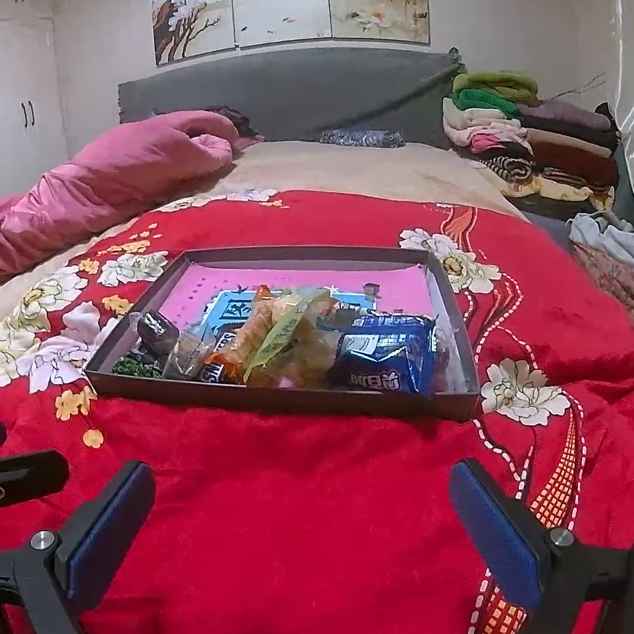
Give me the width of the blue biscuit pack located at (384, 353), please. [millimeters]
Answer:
63 mm
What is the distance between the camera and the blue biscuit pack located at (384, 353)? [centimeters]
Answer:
21.6 cm
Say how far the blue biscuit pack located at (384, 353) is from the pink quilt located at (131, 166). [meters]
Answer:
0.798 m
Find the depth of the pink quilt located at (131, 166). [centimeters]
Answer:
69.0 cm
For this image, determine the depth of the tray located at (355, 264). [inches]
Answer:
15.8 in
